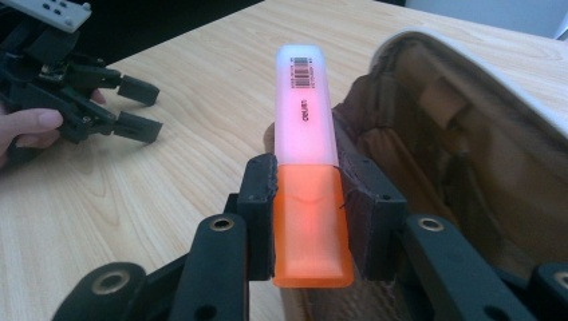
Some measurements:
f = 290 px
Distance of the orange highlighter near (x=304, y=134) from camera < 0.2 m? (Y/N)
Y

What is the distance between the camera and pixel (x=504, y=32)? Answer in metres.
0.380 m

What distance is pixel (x=188, y=38) from the camera at? Answer in metres.
0.481 m

What is the Euclidean distance between the orange highlighter near (x=304, y=134) and pixel (x=188, y=38)? Answer in metres.
0.453 m

Depth-wise, how much farther is pixel (x=507, y=22) than pixel (x=462, y=22)? Answer in metres.
1.020 m

which one is more distant pixel (x=20, y=87) or pixel (x=148, y=147)
pixel (x=148, y=147)

